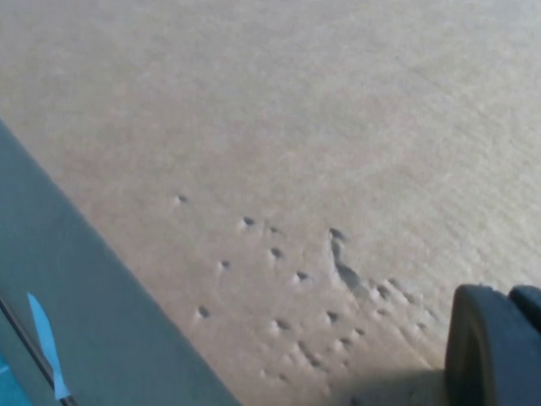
[request] What's the depth of the spot at pixel (494, 183) in this frame? Answer in centimeters.
[reply] Roughly 15.6 centimetres from the viewpoint.
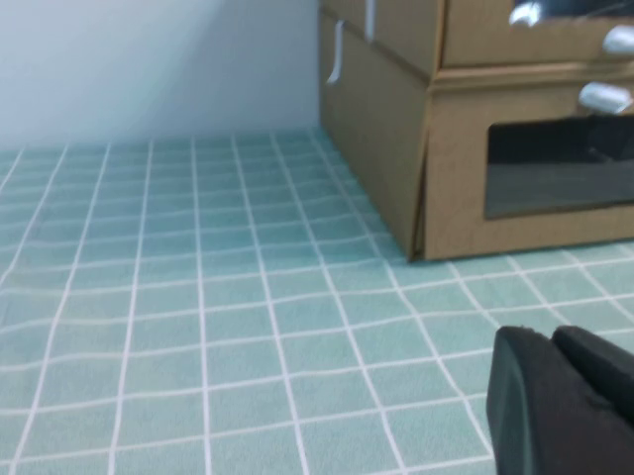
[request] What's the depth of the spot at pixel (464, 170) in this frame? Answer in centimeters.
[reply] Roughly 40.0 centimetres from the viewpoint.
